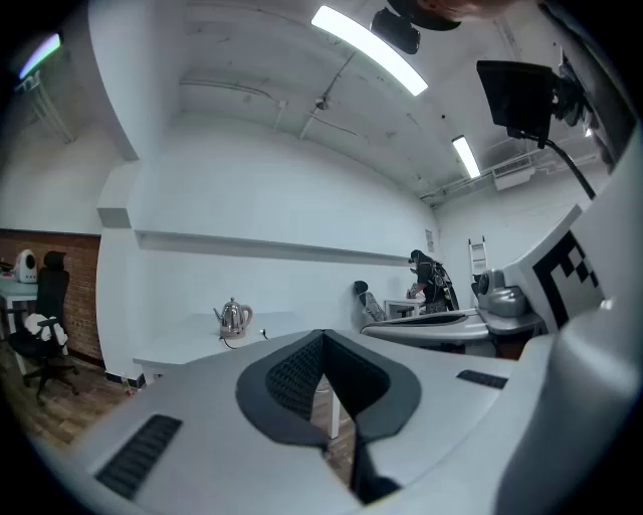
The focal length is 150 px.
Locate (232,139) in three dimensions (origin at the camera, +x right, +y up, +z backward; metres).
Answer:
(-1.028, 1.358, -1.324)

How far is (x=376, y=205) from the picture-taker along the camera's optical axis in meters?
2.323

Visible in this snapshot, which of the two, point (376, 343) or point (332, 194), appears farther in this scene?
point (332, 194)

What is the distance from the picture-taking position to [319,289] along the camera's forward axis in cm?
179.6

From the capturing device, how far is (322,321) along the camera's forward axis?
5.780 feet

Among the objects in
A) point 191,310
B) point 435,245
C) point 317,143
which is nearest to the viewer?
point 191,310

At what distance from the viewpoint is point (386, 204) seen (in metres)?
2.472

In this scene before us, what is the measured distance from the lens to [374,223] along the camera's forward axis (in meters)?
2.224

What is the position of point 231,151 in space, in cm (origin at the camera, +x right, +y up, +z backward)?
(-99.4, 116.7, -131.5)

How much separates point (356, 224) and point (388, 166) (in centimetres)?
148.0

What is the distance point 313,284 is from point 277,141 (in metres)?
1.854

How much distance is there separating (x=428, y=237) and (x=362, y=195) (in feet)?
7.276

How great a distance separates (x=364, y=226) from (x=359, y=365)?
2170 mm

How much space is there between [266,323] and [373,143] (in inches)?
108.00

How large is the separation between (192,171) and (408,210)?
139.48 inches

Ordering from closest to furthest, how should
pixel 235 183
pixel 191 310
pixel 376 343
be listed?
1. pixel 376 343
2. pixel 191 310
3. pixel 235 183

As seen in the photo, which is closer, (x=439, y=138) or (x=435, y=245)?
(x=439, y=138)

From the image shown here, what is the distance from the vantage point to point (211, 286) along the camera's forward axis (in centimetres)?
124.9

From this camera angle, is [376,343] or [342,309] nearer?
[376,343]

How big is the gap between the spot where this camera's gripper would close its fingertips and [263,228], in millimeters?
1469

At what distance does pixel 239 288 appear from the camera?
1.376 metres

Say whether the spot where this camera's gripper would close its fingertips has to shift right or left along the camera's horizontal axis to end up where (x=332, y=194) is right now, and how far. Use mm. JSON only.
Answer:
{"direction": "right", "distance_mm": 116}

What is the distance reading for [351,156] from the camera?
2.215 m

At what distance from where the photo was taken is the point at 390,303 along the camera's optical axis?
2227 mm

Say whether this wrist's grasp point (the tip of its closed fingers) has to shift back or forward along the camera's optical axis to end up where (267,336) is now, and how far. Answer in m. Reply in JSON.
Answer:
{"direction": "forward", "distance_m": 0.723}

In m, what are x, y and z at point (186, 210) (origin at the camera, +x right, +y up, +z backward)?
(-1.229, 0.427, -1.069)

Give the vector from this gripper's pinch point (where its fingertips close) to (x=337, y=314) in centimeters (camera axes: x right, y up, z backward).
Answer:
(17.8, -67.0, -176.3)
